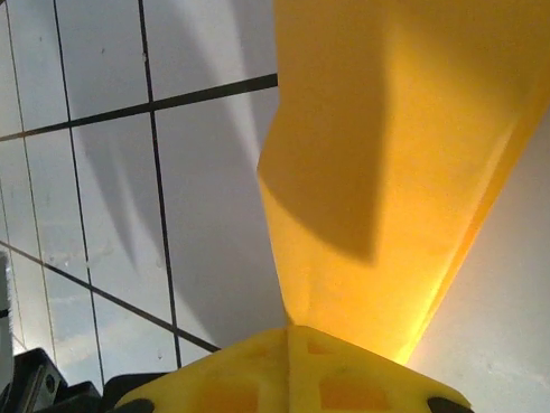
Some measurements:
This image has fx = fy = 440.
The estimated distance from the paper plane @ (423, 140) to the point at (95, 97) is 18.6 centimeters.
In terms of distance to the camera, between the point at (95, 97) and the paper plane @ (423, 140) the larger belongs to the point at (95, 97).
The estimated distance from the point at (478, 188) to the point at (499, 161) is 0.7 centimeters.
